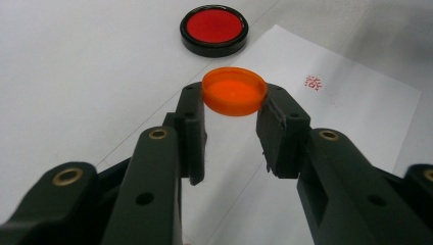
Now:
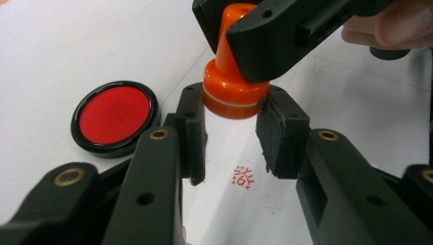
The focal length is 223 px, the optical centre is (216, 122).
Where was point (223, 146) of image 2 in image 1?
[297, 62]
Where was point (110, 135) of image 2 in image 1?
[213, 38]
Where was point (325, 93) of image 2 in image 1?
[382, 41]
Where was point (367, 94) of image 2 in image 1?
[418, 46]
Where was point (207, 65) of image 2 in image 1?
moved
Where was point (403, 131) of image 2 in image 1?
out of view
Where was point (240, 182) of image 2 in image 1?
[311, 86]
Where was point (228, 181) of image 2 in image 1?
[301, 83]
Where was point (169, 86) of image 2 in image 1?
[252, 18]
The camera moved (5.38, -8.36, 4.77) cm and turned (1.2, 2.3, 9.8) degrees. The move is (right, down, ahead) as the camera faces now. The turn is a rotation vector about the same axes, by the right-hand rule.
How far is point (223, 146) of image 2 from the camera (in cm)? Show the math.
Match in image 1: (297, 62)
Lens distortion: small
With the camera's turn undone = (297, 62) rotated by (-1.2, -2.3, -9.8) degrees = (276, 56)
Disparity in y = 56 - 146 = -90 px
Pixels from centre = 56 - 122 = -66 px
Depth = (focal length · move down - pixels from centre · move ahead) / disparity = (223 · (-8.36) - (-66) · 4.77) / (-90) = (-1864.28 - (-314.82)) / (-90) = -1549.46 / (-90) = 17.2 cm
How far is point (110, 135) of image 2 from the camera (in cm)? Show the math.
Match in image 1: (213, 38)
Lens distortion: small
With the camera's turn undone = (213, 38) rotated by (-1.2, -2.3, -9.8) degrees = (190, 46)
Disparity in y = 46 - 135 = -89 px
Pixels from centre = 46 - 122 = -76 px
Depth = (focal length · move down - pixels from centre · move ahead) / disparity = (223 · (-8.36) - (-76) · 4.77) / (-89) = (-1864.28 - (-362.52)) / (-89) = -1501.76 / (-89) = 16.9 cm
